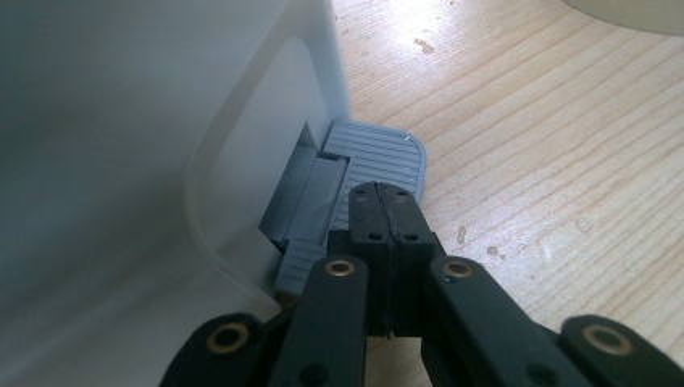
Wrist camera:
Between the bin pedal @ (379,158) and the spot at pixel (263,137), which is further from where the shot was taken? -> The bin pedal @ (379,158).
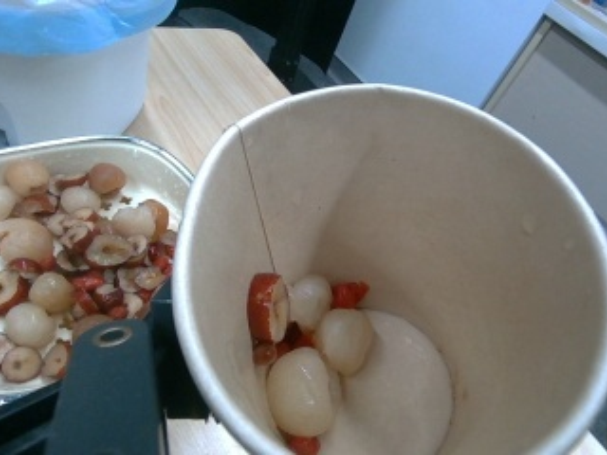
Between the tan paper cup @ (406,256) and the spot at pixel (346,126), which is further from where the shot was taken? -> The tan paper cup @ (406,256).
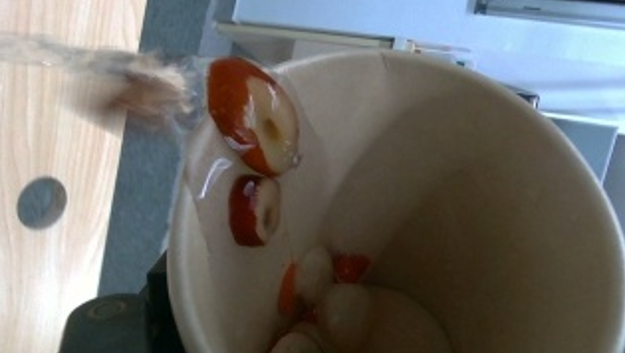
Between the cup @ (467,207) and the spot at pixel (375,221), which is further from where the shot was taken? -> The spot at pixel (375,221).
